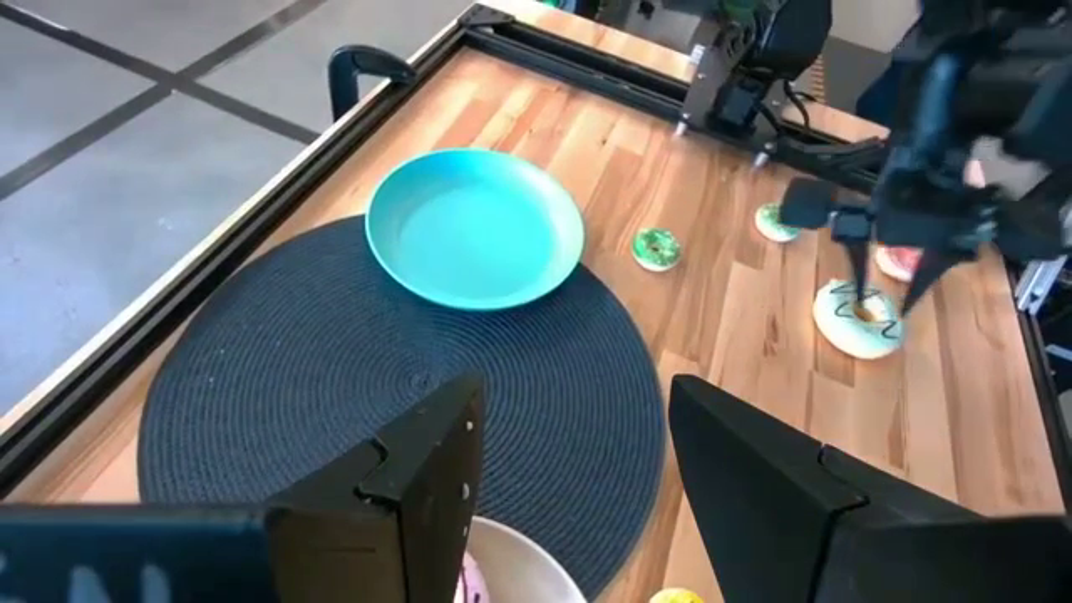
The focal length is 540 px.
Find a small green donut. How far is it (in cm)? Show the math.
Location: (657, 248)
Edge pixels: (632, 249), (680, 249)
Apparent size = 680 - 632 = 48 px
Physical size ≈ 5.2 cm
Distance from the camera = focal length * physical size / apparent size = 540 * 5.2 / 48 = 58.5 cm
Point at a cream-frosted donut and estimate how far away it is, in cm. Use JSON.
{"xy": [868, 340], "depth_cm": 51.8}
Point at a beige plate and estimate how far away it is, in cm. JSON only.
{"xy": [526, 578], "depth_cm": 33.8}
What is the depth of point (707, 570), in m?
0.386
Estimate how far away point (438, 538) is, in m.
0.069
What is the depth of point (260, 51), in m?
2.165
